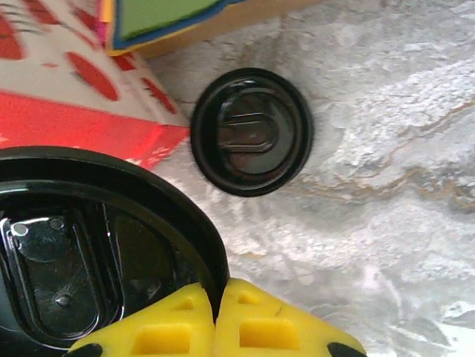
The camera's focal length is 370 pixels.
1. Could you tell me the width of the black lid at (251, 124), in metres? Round it. Use a full sentence.
In reality, the black lid at (251, 124) is 0.09 m wide.
2. Depth estimate for the black lid at (251, 124), please. [metres] Round it. Use a full sentence.
The black lid at (251, 124) sits 0.27 m from the camera.
